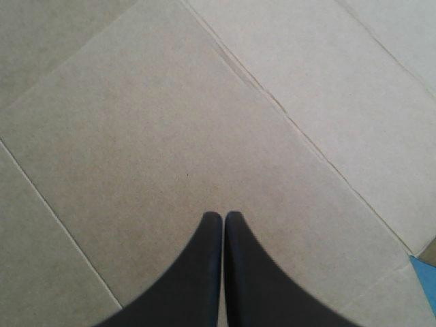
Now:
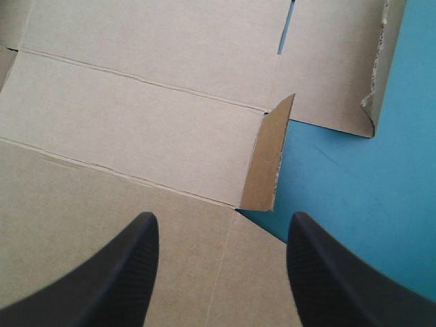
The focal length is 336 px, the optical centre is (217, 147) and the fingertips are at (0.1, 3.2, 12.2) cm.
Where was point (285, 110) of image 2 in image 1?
out of view
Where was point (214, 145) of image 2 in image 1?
[424, 164]
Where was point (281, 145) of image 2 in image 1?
out of view
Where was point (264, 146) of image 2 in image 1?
out of view
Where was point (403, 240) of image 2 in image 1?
out of view
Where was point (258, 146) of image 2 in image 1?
out of view
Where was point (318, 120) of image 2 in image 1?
out of view
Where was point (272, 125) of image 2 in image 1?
out of view
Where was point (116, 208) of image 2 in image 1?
[263, 158]
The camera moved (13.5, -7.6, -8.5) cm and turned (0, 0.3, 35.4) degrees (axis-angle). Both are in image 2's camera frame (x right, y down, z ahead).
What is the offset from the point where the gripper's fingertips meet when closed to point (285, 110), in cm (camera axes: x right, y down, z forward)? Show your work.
Match in image 1: out of view, so can't triangulate
Depth by eye ≈ 26.2 cm
Right of the camera = (x − centre x) × depth / focal length = (285 − 217) × 26.2 / 336 = 5.3 cm
Down from the camera = (y − centre y) × depth / focal length = (110 − 147) × 26.2 / 336 = -2.9 cm
From the fingertips = (right, down, depth) − fingertips = (5.3, -2.9, 26.2) − (0.1, 3.2, 12.2) = (5.2, -6.1, 14.0) cm
Between the fingers? no
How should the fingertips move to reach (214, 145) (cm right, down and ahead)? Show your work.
Match in image 1: (424, 164)
Lens distortion: small
With the camera's turn undone = (424, 164) rotated by (0, -0.3, -35.4) degrees = (393, 42)
Disparity in x = 393 − 214 = 179 px
Pixels from centre = 393 − 217 = 176 px
Depth = (focal length × move right − pixels from centre × move ahead) / disparity = (336 × 13.5 − 176 × (-8.5)) / 179 = (4536 − (-1496)) / 179 = 6032 / 179 = 33.7 cm
Right of the camera = (x − centre x) × depth / focal length = (214 − 217) × 33.7 / 336 = -0.3 cm
Down from the camera = (y − centre y) × depth / focal length = (145 − 147) × 33.7 / 336 = -0.2 cm
From the fingertips = (right, down, depth) − fingertips = (-0.3, -0.2, 33.7) − (0.1, 3.2, 12.2) = (-0.4, -3.4, 21.5) cm
Between the fingers? no
